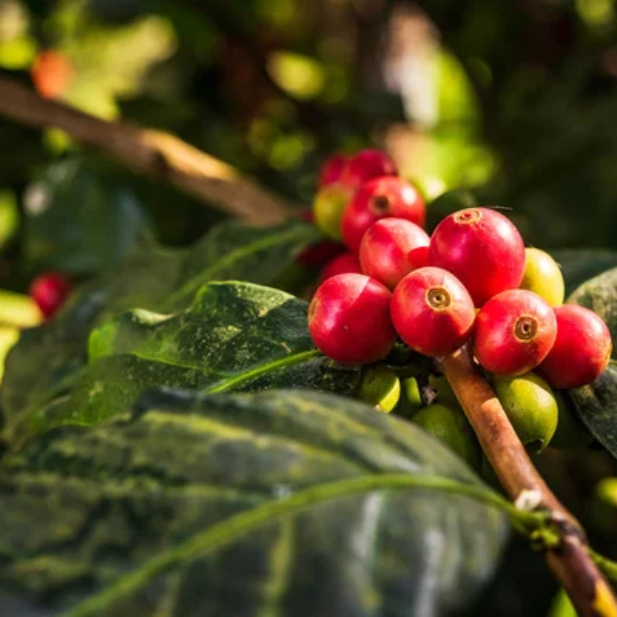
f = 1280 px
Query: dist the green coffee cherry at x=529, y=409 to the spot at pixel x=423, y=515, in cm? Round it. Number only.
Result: 4
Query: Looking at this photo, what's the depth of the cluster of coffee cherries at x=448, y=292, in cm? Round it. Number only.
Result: 18
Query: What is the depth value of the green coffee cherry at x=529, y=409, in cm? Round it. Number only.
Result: 19
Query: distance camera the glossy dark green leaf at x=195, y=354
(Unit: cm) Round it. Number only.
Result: 20
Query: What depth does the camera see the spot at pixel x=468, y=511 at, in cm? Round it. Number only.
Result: 16
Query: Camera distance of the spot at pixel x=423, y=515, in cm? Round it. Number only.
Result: 16
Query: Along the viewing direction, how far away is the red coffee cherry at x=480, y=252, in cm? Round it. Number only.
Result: 19
